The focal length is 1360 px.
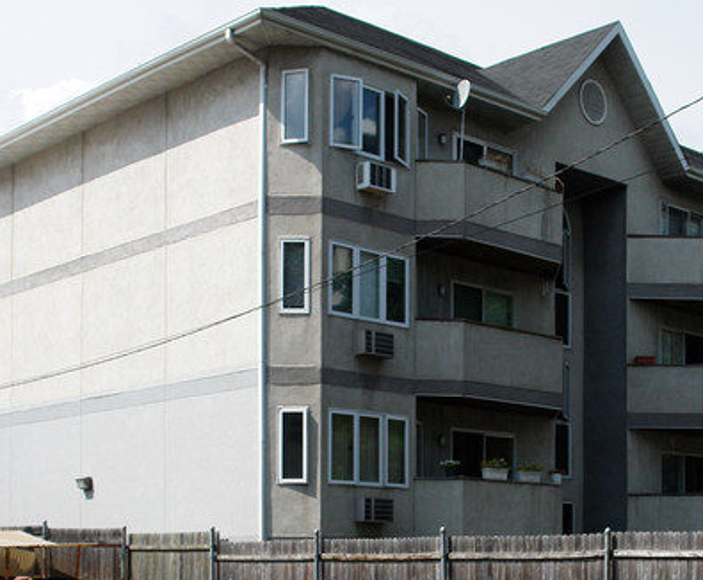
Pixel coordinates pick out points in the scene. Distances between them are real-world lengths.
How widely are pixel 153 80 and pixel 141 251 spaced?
11.2 feet

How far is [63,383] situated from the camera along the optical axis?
2975 cm

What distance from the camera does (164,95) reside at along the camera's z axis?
28.0m

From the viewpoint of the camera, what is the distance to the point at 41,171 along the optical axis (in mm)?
31237

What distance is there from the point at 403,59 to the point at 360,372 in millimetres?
6069

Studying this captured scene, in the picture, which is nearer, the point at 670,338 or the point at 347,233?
the point at 347,233

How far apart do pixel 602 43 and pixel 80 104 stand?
37.2 ft

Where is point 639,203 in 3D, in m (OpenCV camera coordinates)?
(6.87, -2.06, 32.22)

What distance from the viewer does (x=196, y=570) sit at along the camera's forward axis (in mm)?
22584

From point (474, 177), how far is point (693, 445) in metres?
10.0

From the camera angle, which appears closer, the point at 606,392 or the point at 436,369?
the point at 436,369

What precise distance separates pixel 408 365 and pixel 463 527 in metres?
3.31

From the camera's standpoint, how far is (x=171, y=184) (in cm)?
2747

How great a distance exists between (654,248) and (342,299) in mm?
9419

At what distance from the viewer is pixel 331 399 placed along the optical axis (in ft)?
82.1

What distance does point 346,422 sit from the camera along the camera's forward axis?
25.3 metres

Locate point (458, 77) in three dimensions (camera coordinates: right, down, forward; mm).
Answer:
(2198, -4345, 28041)

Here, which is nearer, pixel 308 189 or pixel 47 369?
pixel 308 189

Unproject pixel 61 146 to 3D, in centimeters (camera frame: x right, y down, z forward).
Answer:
(-637, -314, 3074)

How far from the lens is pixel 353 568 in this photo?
1977cm

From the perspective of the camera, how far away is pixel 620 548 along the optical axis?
53.9 feet
